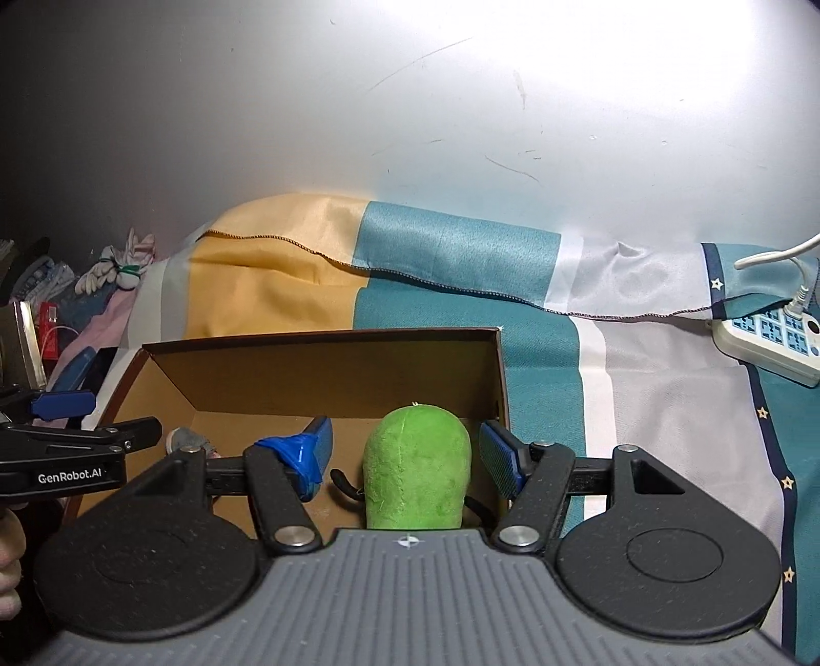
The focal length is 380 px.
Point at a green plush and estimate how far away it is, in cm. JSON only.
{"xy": [416, 454], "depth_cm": 23.8}
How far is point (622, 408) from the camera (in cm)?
30.0
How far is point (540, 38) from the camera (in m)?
0.281
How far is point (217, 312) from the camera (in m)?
0.437
